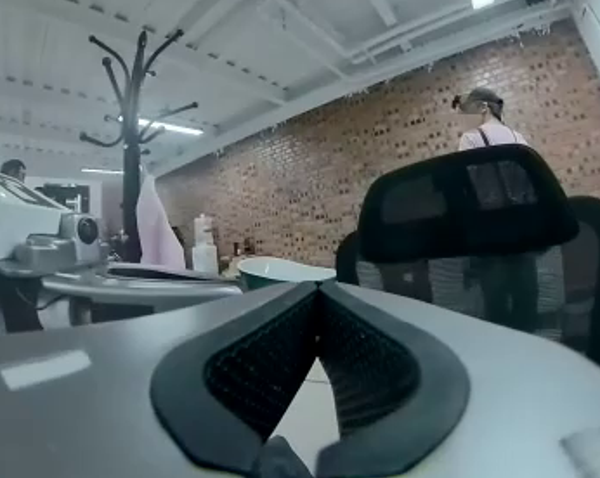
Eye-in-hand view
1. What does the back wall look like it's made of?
It looks like brick, in mixed tan and brown tones.
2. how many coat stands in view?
One
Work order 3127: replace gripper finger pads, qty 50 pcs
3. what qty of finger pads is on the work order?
50 pcs
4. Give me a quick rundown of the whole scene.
The view is over a shiny grey surface with the dark gripper fingers in front, in a room with a white ceiling. A black office chair is on the right with a person in a cap standing behind it, facing a brick wall. On the left there's a dark coat stand with pale fabric on it, some grey and white equipment, and a bowl-like container near the middle.
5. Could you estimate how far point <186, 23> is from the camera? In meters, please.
1.74 m.
